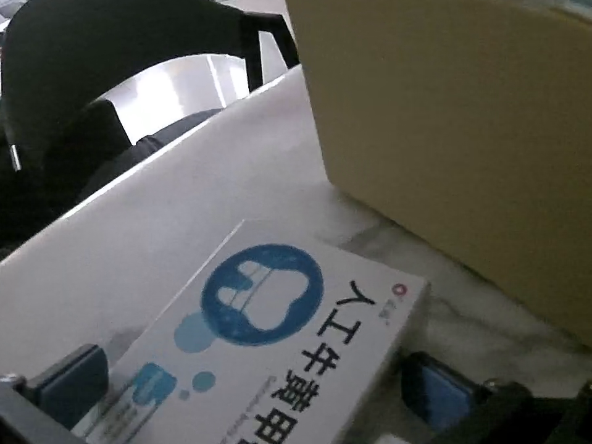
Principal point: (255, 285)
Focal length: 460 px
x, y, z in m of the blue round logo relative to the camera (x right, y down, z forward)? (0.003, 0.015, 0.142)
